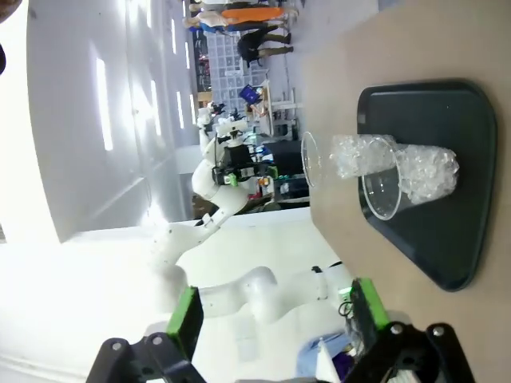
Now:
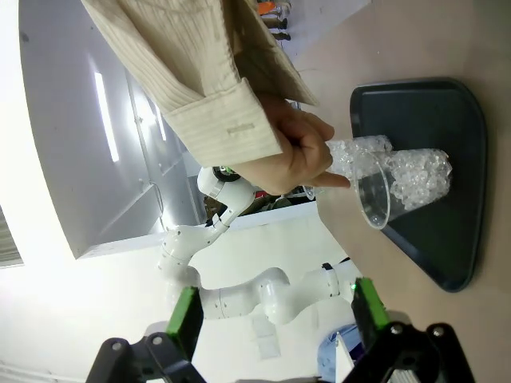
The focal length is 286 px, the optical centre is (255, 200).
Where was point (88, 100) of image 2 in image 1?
[87, 87]
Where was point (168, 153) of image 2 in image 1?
[161, 148]
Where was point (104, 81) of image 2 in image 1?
[106, 69]
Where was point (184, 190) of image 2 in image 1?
[174, 186]
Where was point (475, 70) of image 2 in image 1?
[487, 73]
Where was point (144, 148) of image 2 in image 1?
[138, 140]
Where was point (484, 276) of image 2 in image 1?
[485, 274]
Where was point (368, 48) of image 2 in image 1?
[381, 50]
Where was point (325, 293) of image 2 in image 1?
[312, 296]
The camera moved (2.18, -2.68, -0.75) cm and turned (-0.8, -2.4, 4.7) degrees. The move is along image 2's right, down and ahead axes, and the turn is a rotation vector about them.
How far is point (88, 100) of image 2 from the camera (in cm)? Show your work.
In image 1: (87, 87)
Lens distortion: too large to triangulate
Depth by eye ~ 260.8 cm
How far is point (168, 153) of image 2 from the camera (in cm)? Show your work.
In image 1: (161, 148)
Lens distortion: small
Without the rotation = (161, 148) rotated by (0.8, 2.4, -4.7) degrees = (170, 152)
Disparity in x = 170 - 168 = 2 px, too small to triangulate
Depth by eye ~ 519.9 cm
